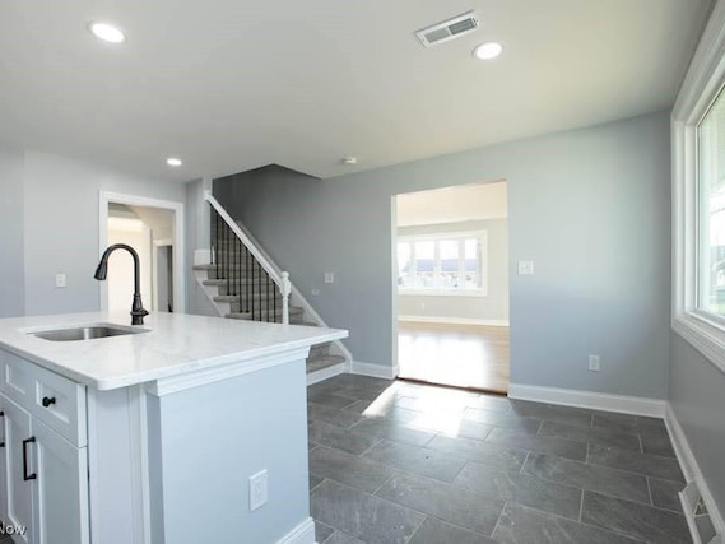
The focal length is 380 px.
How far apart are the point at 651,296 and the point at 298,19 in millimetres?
3027

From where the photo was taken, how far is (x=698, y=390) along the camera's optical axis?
6.56 ft

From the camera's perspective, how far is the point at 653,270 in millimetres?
2863

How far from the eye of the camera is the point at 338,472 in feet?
7.31

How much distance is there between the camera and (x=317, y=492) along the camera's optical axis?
2030 mm

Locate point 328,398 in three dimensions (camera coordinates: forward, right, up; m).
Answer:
(3.54, -0.32, -1.17)

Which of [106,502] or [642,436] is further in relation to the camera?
[642,436]

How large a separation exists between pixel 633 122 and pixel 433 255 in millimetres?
6594

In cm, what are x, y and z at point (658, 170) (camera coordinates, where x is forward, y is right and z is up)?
(282, 219, 75)

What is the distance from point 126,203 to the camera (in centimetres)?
431

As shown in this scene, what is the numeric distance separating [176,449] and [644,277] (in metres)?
3.25

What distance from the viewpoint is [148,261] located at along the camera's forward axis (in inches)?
248

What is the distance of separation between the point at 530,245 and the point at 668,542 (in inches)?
87.6

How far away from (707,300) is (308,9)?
2.66 meters

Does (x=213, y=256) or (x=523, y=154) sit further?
(x=213, y=256)

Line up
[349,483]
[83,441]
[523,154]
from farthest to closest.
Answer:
[523,154] > [349,483] > [83,441]

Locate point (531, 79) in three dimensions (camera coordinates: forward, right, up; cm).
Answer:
(230, 102, 116)

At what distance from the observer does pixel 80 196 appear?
3869 millimetres

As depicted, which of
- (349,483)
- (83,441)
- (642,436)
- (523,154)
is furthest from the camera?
(523,154)

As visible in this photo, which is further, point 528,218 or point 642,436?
point 528,218

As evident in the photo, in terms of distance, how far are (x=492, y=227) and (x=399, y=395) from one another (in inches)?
234

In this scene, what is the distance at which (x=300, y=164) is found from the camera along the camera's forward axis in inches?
159

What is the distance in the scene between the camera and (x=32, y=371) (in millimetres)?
1304
